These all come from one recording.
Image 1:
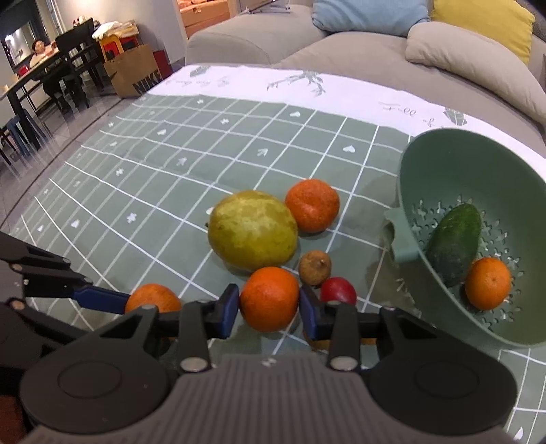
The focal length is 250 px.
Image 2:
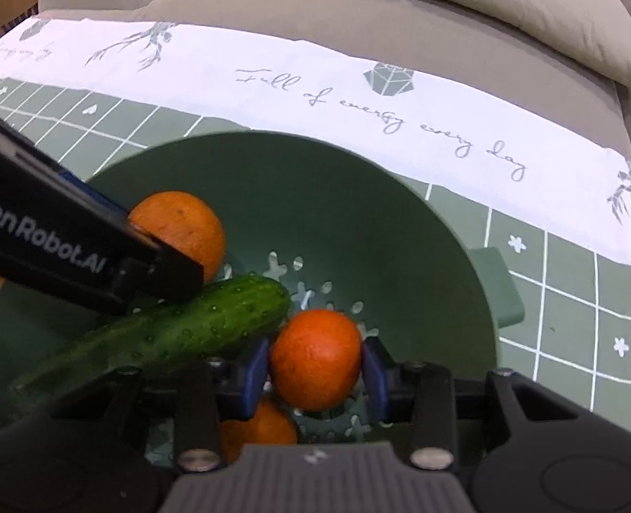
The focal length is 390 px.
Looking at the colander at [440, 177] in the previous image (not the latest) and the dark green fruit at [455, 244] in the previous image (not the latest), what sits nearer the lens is the dark green fruit.
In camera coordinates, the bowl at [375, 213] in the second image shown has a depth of 17.8 cm.
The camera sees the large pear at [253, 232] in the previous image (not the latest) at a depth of 17.1 cm.
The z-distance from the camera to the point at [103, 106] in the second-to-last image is 172.4 cm.
